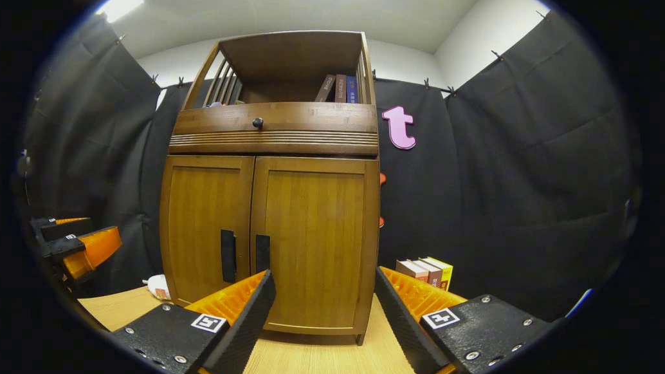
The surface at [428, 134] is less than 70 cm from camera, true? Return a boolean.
False
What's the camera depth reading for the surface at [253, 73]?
84.4 cm
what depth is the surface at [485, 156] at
93.1 cm
